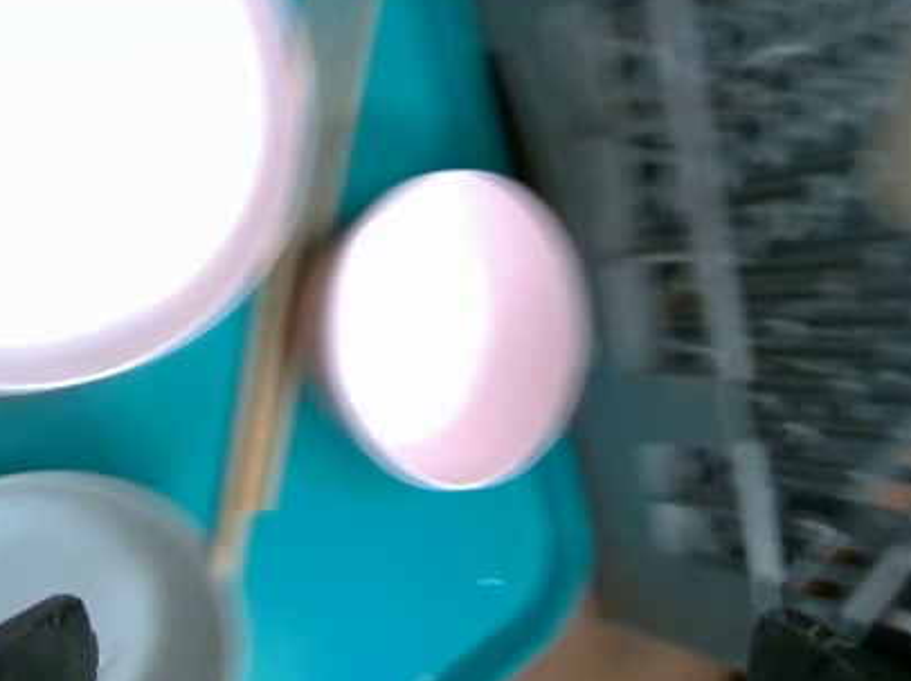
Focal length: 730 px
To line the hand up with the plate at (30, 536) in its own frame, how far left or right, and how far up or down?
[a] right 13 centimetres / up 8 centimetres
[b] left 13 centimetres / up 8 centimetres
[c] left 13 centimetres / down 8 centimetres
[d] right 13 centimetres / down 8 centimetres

c

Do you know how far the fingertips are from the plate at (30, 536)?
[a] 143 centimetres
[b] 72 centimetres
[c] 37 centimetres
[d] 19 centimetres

d

